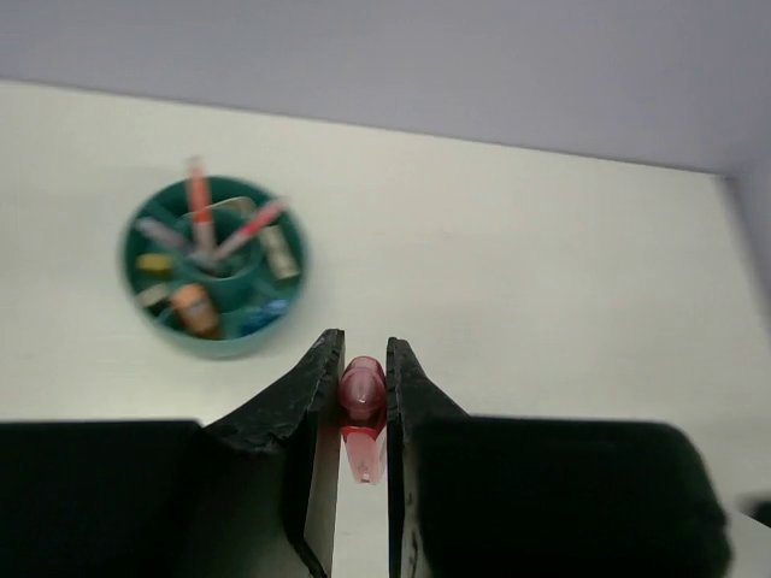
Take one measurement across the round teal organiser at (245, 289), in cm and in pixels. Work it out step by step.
Real size ≈ 14.5 cm
Edges: (120, 249), (297, 297)
Apparent size = √((297 − 120)² + (297 − 249)²) = 183 px
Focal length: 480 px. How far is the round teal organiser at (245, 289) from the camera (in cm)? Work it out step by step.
Depth = focal length × real size / apparent size = 480 × 14.5 / 183 = 38.0 cm
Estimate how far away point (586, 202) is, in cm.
66.9
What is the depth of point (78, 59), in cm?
45.9
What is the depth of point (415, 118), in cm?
58.8
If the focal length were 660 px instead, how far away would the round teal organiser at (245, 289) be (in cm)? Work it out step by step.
Depth = focal length × real size / apparent size = 660 × 14.5 / 183 = 52.3 cm
